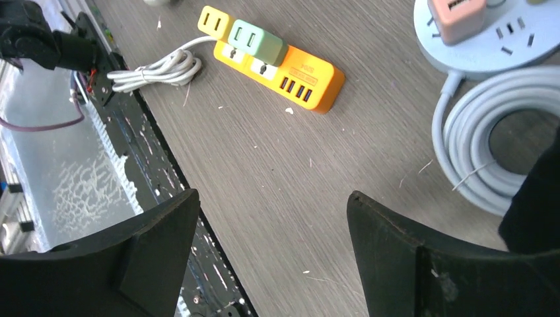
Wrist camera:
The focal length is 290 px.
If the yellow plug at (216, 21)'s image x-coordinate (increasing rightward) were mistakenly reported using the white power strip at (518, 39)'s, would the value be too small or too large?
Too large.
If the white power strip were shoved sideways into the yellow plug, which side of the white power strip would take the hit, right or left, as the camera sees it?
Left.
